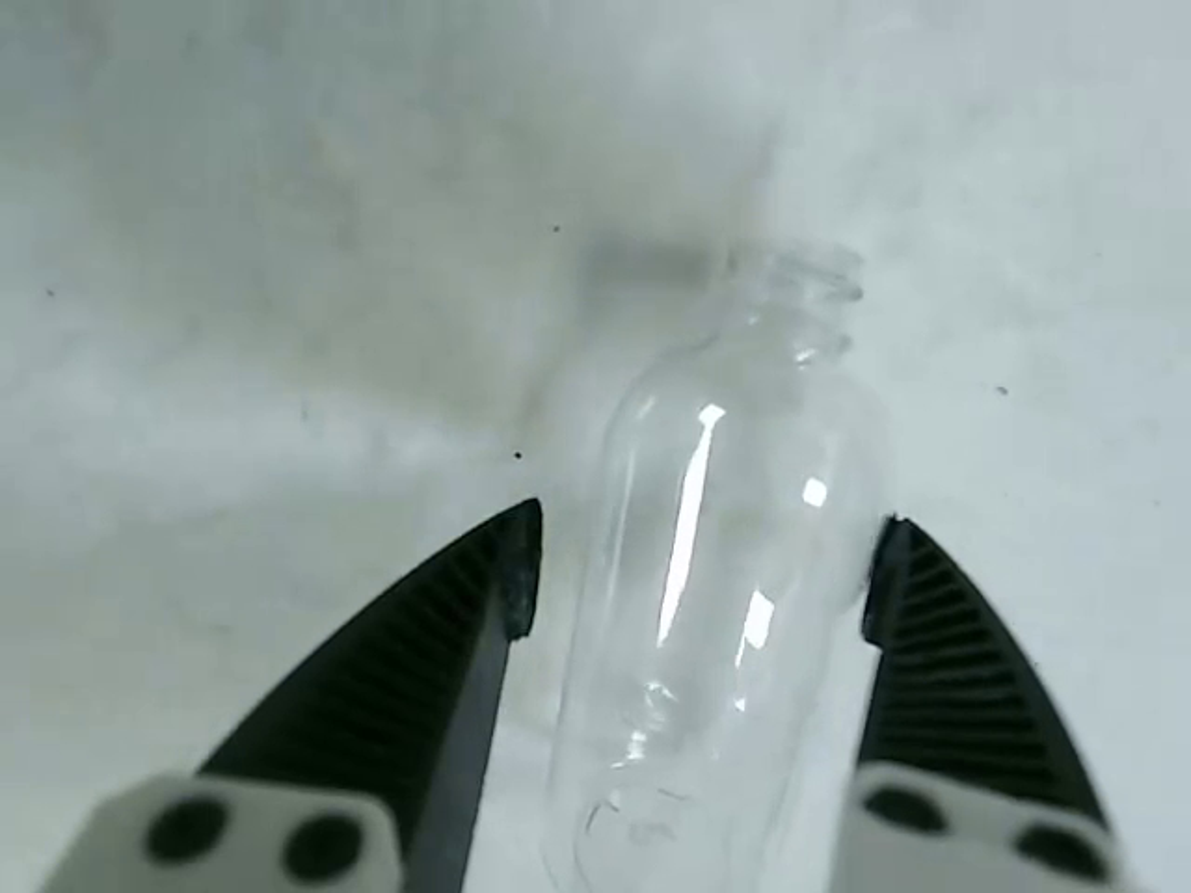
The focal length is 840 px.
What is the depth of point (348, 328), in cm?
12.9
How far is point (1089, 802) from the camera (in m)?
0.079
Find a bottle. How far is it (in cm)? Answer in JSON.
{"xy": [741, 497], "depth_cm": 14.7}
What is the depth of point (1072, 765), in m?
0.084
